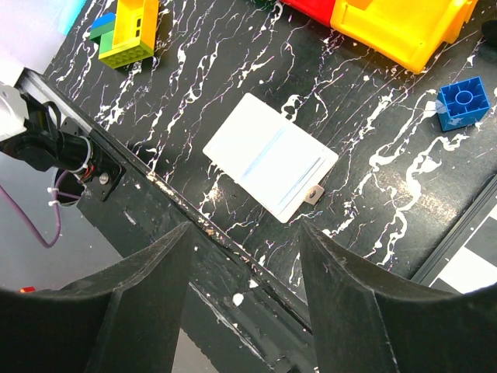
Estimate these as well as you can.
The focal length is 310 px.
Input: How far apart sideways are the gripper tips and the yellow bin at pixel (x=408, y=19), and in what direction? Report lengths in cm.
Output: right by 18.3 cm
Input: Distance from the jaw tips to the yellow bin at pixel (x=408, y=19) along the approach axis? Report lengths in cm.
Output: 29.0 cm
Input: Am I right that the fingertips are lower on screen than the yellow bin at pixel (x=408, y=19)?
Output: yes
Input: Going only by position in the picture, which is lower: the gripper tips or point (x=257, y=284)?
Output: point (x=257, y=284)
